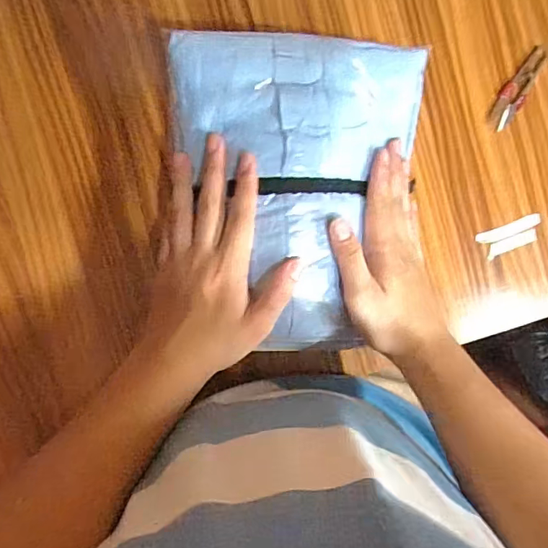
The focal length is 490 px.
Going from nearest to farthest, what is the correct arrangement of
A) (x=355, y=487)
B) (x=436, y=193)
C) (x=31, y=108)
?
(x=355, y=487), (x=31, y=108), (x=436, y=193)

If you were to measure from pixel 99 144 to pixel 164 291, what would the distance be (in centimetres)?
16.3

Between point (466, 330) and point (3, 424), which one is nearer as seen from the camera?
point (3, 424)

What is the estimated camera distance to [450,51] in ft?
1.673

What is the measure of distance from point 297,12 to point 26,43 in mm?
256

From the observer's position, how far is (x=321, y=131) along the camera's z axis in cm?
39.0

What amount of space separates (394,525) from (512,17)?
0.529 m

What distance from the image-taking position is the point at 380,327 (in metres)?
0.381

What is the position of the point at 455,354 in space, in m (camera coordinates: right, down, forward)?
(0.142, 0.063, 0.381)

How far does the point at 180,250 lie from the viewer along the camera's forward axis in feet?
1.337

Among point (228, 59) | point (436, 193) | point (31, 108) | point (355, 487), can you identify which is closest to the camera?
point (355, 487)

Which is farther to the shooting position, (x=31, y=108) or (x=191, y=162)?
(x=31, y=108)

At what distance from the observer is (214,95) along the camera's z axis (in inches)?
14.95

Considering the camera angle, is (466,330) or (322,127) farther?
(466,330)

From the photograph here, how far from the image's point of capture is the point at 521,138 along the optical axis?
0.525 meters

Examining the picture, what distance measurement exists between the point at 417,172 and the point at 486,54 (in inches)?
5.82

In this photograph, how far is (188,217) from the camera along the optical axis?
409mm

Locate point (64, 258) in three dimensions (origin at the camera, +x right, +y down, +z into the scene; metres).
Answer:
(-0.195, -0.014, 0.458)

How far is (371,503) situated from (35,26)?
1.571ft

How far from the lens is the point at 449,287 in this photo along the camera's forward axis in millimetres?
520

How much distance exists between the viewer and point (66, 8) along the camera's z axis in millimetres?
452

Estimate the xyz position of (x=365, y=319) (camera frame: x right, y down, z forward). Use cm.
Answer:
(7.2, 3.6, 38.5)

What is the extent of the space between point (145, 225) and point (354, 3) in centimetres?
30.6
